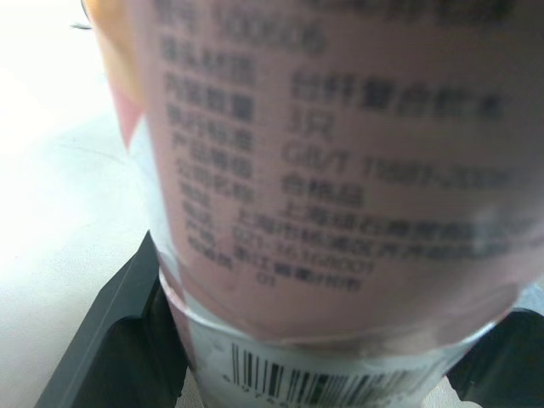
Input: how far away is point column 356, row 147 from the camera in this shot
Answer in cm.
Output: approx. 3.9 cm
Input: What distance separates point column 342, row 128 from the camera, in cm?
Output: approx. 3.8 cm
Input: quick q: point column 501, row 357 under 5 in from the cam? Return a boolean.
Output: true
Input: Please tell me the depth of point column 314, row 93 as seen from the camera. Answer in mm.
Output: approx. 37 mm
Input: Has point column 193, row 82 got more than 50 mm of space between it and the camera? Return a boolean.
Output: false
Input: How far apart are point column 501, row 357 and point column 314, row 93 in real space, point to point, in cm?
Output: approx. 6.0 cm
